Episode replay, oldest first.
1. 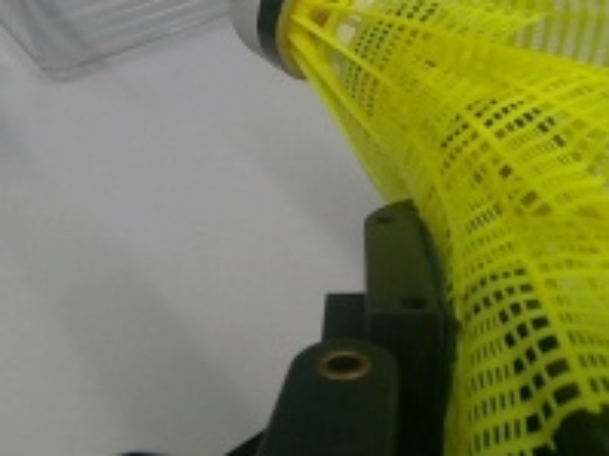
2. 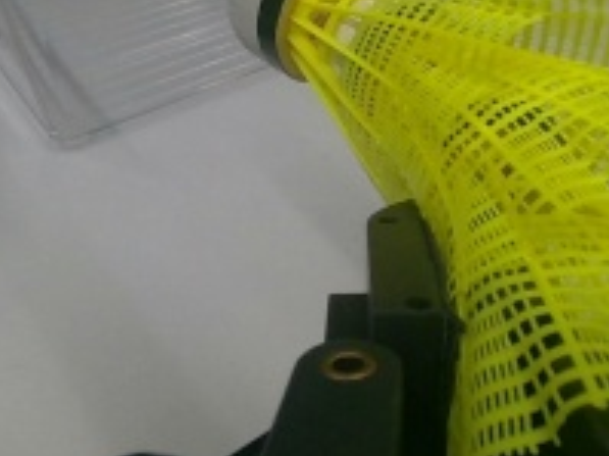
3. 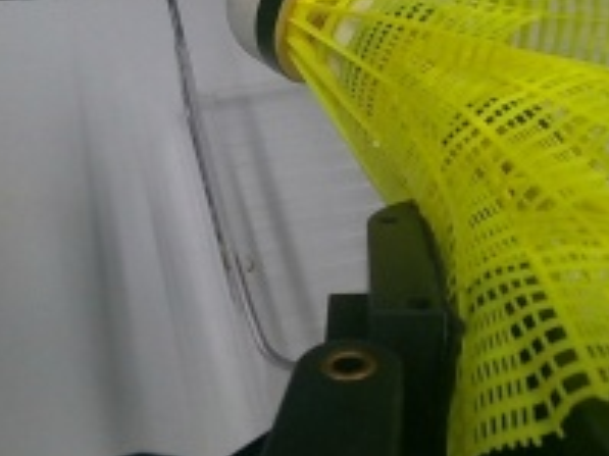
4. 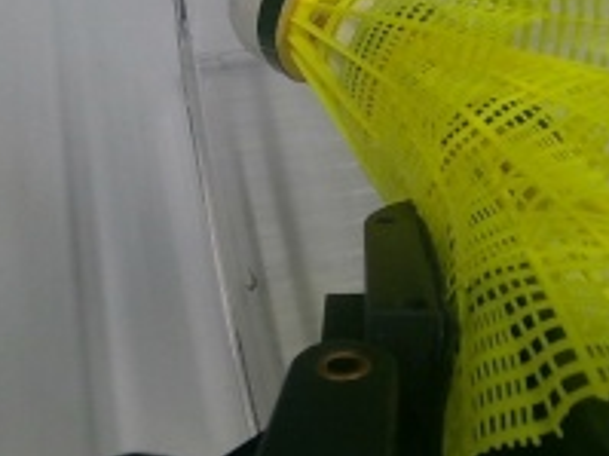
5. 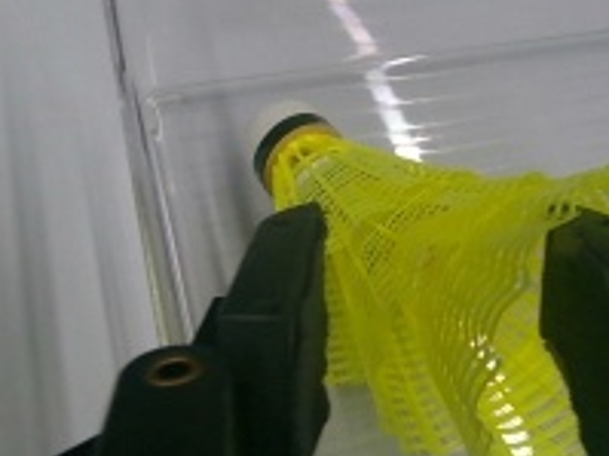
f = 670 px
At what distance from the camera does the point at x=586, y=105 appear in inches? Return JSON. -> {"value_in": 9.5}
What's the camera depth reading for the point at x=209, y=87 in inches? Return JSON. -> {"value_in": 8.9}
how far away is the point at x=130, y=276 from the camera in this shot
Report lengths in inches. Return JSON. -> {"value_in": 7.8}
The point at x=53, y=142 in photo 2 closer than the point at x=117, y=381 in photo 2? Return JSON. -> {"value": false}
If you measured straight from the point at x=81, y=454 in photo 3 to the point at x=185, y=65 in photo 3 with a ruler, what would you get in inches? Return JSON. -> {"value_in": 4.6}
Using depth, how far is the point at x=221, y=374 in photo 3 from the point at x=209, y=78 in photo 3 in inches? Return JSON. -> {"value_in": 5.2}
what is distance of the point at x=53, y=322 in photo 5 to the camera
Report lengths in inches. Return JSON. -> {"value_in": 7.6}
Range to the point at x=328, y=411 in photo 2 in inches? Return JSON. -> {"value_in": 2.5}
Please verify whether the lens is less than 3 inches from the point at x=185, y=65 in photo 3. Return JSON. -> {"value": false}
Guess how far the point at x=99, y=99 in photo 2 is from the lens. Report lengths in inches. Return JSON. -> {"value_in": 11.5}
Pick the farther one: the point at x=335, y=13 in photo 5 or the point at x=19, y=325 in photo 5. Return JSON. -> {"value": "point at x=335, y=13 in photo 5"}
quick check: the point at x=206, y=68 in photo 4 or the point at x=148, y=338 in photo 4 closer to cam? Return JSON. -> {"value": "point at x=148, y=338 in photo 4"}
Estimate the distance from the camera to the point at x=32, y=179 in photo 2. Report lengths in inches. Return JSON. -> {"value_in": 11.2}
